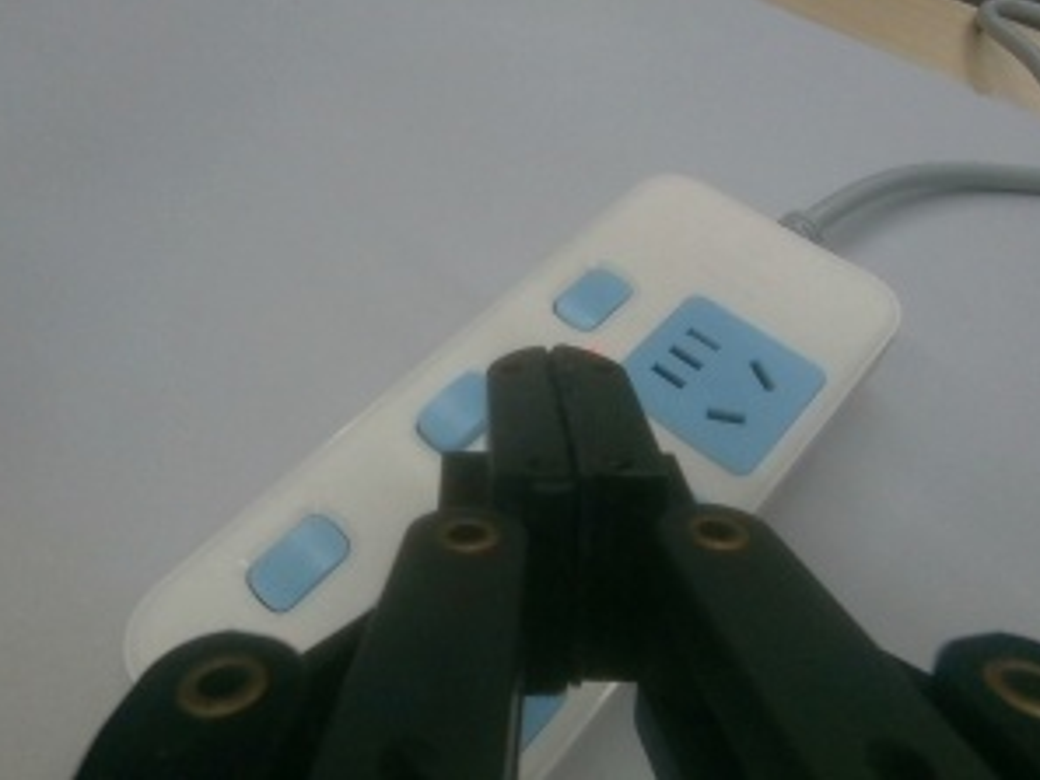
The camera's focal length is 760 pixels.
Prompt: A tool is carried from the white power strip straight over to the blue switch button near (299, 561). Does it head left or right in the picture?
Response: left

Prompt: If the blue switch button near (299, 561) were pushed to the left in the image, would it end up nearer the photo's centre?
Response: no

Prompt: Would taping a card over the right half of the image leave the white power strip mostly uncovered?
Response: no

